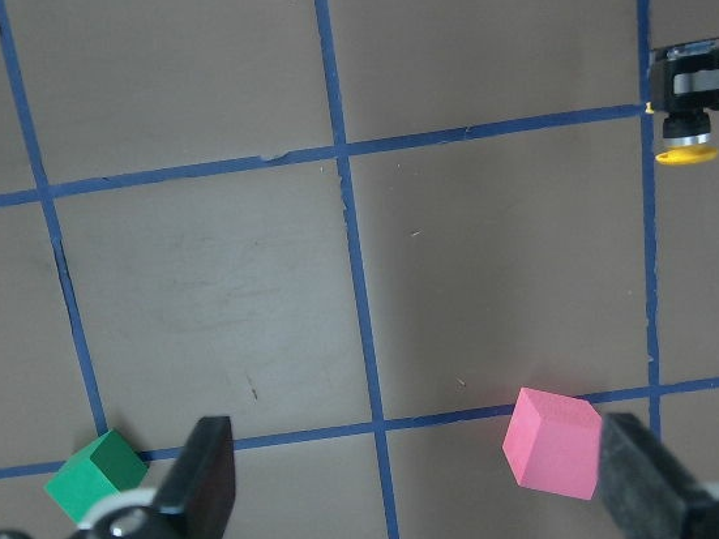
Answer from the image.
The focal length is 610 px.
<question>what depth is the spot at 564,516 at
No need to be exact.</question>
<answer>54 cm</answer>
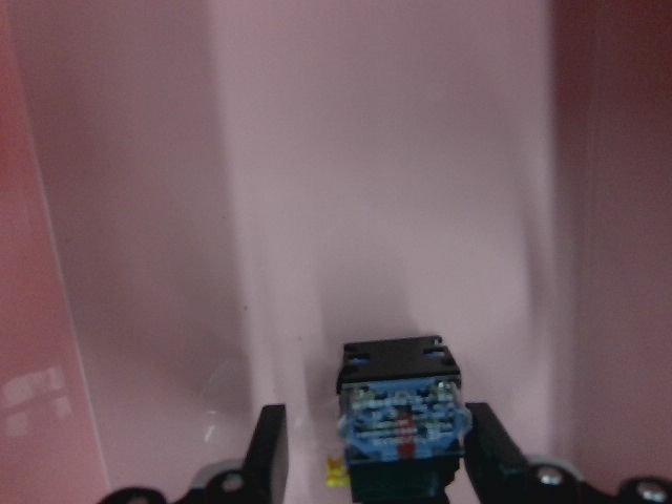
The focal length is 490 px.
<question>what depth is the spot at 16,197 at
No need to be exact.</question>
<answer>15 cm</answer>
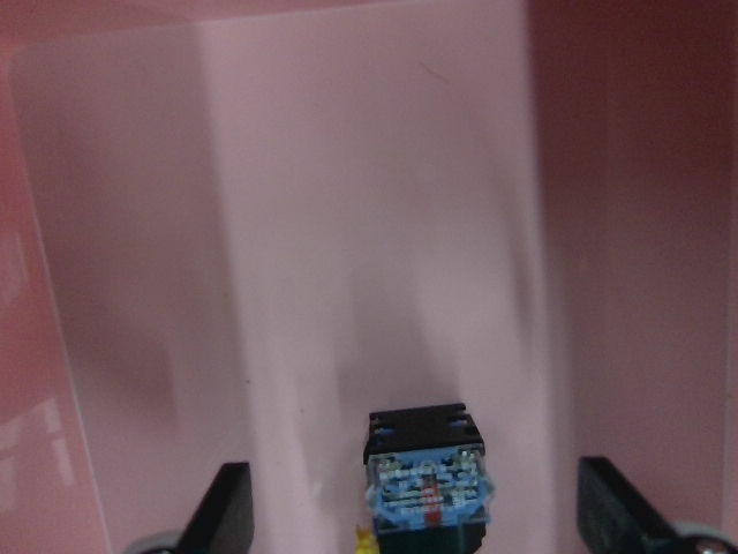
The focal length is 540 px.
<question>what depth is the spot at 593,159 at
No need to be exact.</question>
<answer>16 cm</answer>
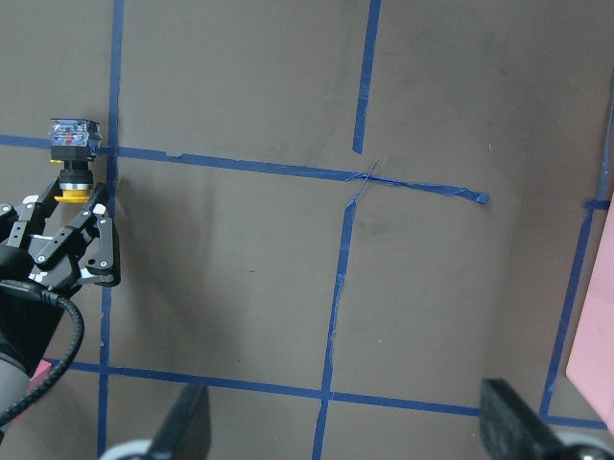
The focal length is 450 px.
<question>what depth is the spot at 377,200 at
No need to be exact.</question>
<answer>44 cm</answer>
